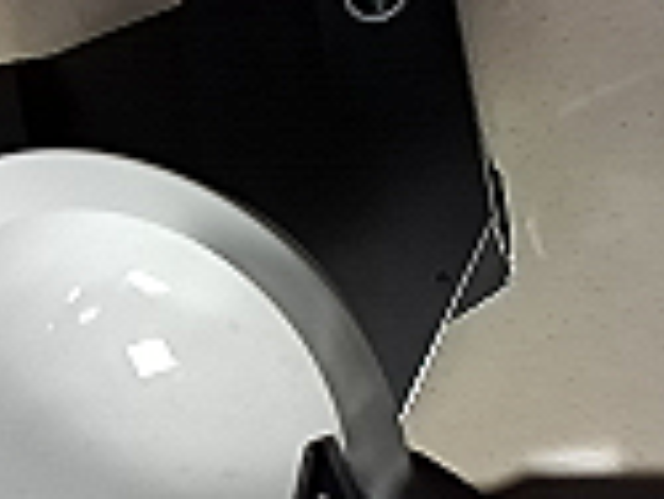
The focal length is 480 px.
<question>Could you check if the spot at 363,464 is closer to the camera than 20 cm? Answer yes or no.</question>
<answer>yes</answer>
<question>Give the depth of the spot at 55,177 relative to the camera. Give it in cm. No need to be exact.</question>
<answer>~15 cm</answer>
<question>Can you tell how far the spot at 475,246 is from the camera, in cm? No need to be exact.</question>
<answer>~38 cm</answer>
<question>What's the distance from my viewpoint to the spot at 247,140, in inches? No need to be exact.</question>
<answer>~16 in</answer>
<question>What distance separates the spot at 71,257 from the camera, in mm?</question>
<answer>~159 mm</answer>
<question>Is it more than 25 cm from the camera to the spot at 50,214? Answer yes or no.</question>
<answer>no</answer>
